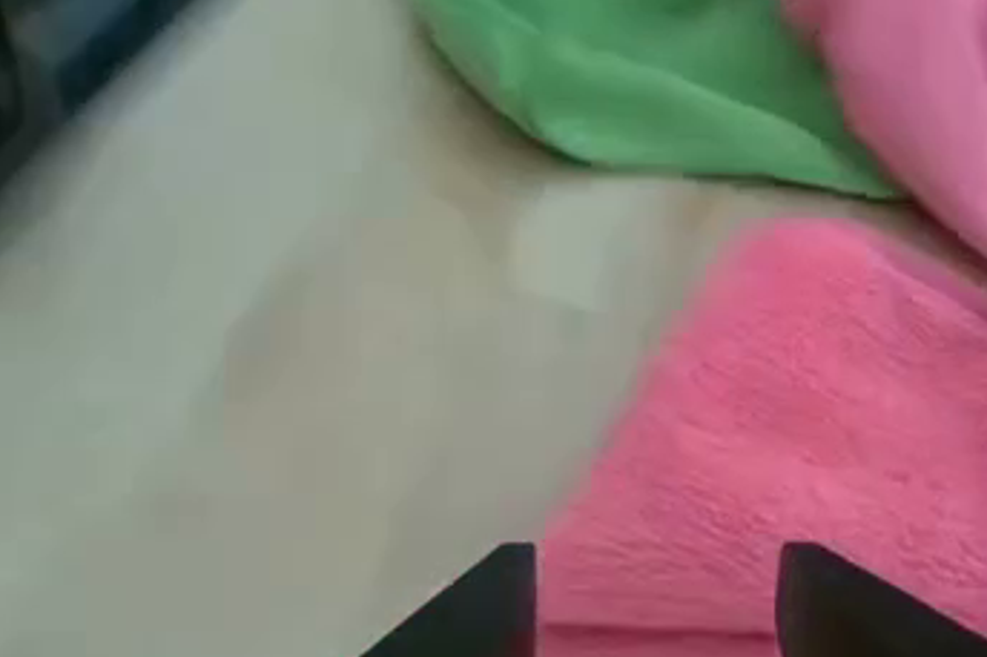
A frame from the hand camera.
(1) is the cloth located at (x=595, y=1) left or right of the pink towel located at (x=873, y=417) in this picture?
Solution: Left.
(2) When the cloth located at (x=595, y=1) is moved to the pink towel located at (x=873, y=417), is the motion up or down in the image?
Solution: Down.
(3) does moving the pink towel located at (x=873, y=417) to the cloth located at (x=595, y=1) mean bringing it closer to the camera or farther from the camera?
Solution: Farther.
